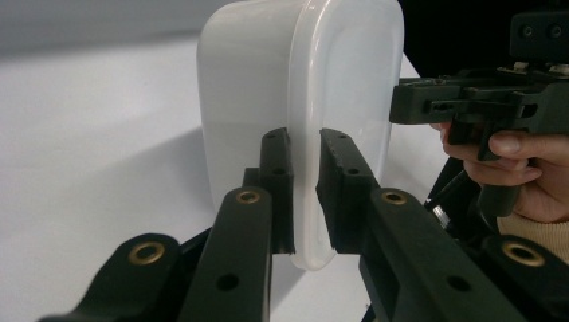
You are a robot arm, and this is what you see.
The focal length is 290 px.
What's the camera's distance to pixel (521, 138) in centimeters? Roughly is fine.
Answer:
18
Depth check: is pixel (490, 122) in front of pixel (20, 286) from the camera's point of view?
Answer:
no
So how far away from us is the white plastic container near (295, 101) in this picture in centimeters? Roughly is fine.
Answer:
11
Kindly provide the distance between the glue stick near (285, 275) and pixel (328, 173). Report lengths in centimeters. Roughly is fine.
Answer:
not in frame
